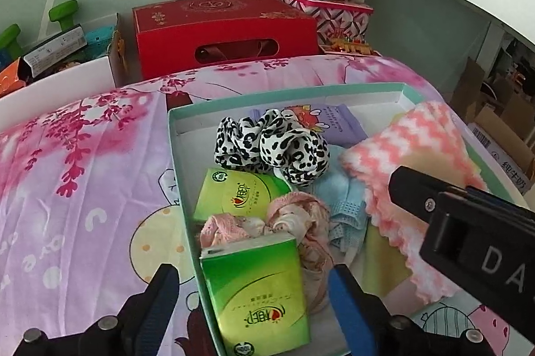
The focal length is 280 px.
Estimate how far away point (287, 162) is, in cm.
18.0
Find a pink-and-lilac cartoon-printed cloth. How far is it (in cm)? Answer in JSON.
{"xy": [52, 220], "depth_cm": 19.4}
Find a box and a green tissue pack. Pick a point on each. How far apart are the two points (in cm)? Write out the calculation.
Box: at (338, 18), depth ≈ 50.1 cm
Green tissue pack: at (253, 278), depth ≈ 12.7 cm
Difference in the image plane ≈ 48.3 cm
Depth difference = 50.1 - 12.7 = 37.4 cm
Total distance = sqrt(difference in the image plane^2 + depth difference^2) = sqrt(48.3^2 + 37.4^2) = 61.1 cm
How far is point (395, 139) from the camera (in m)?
0.167
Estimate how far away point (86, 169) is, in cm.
23.0
